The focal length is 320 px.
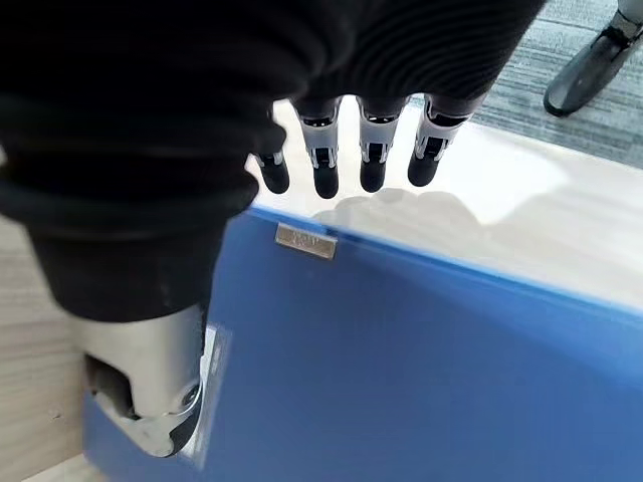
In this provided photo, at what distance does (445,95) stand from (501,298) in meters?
0.086

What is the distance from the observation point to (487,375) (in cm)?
13.3

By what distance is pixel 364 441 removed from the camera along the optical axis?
0.153 m

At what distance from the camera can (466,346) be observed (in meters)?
0.136

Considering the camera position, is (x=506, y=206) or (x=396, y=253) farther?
(x=506, y=206)

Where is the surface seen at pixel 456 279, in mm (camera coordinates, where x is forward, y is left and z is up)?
(133, -63, -10)

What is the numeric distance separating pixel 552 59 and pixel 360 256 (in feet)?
2.158

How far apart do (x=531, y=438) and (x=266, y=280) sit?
0.441ft

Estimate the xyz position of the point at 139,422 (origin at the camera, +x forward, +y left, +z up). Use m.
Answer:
(0.078, 0.041, -0.041)

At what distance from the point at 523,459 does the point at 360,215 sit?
0.160m

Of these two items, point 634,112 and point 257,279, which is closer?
point 257,279

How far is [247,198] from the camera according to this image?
0.065 meters

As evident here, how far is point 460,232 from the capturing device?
207 mm

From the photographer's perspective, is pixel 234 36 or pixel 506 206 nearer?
pixel 234 36

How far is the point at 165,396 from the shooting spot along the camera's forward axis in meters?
0.075

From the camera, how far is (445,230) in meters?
0.211

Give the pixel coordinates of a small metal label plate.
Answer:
[304, 241]

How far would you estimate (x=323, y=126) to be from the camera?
0.429ft

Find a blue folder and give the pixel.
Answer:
(422,372)
